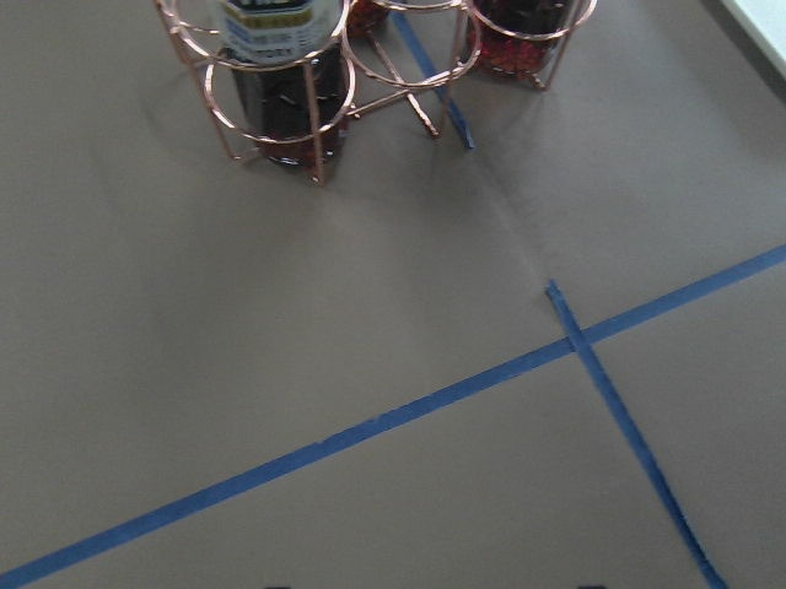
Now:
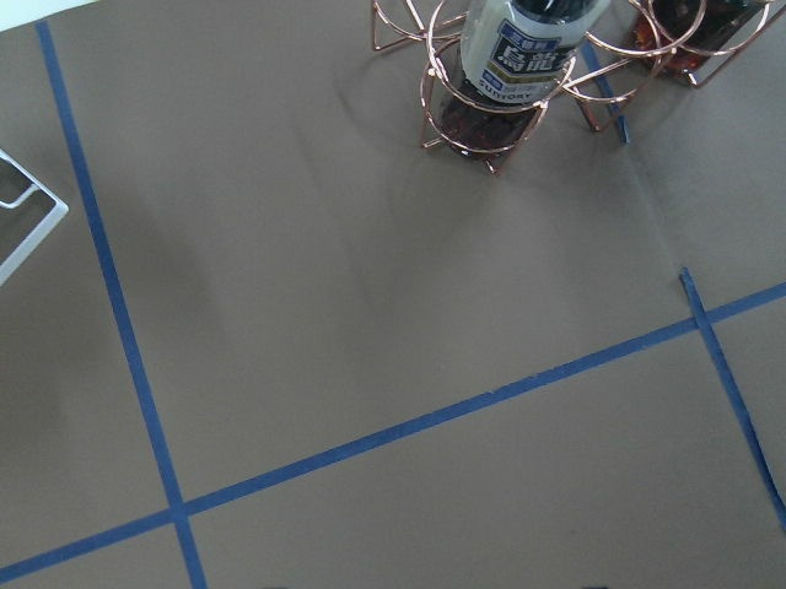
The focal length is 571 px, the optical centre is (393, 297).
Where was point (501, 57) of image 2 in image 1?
out of view
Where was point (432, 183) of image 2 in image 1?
[248, 199]
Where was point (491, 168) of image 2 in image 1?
[316, 179]
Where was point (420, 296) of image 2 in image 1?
[228, 329]
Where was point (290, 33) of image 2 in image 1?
[91, 52]
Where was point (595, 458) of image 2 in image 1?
[457, 525]
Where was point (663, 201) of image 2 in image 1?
[520, 208]
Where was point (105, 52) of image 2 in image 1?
out of view
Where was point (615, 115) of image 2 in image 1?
[456, 120]
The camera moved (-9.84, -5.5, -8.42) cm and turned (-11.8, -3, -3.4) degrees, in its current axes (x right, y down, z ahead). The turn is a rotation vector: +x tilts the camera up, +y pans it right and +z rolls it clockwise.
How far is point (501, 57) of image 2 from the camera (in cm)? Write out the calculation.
Match in image 1: out of view, so can't triangulate
Depth ≈ 28.8 cm
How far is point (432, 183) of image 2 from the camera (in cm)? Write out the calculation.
Match in image 1: (248, 199)
Lens distortion: small
Corrected for the turn = (248, 199) rotated by (11.8, 3, 3.4) degrees = (282, 65)
Parallax in x = 282 - 432 = -150 px
Pixels from centre = 282 - 393 = -111 px
Depth = (focal length * move right - pixels from centre * move ahead) / parallax = (571 * (-9.84) - (-111) * (-8.42)) / (-150) = (-5618.64 - 934.62) / (-150) = -6553.26 / (-150) = 43.7 cm
